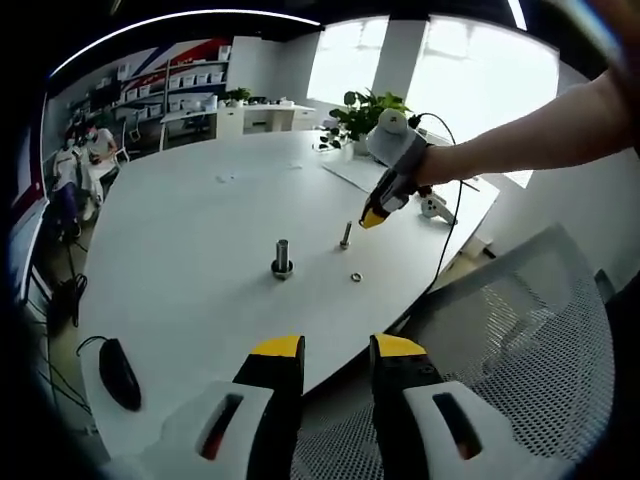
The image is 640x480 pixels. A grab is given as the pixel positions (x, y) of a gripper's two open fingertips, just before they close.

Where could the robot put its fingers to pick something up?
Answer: [[267, 253], [296, 264]]

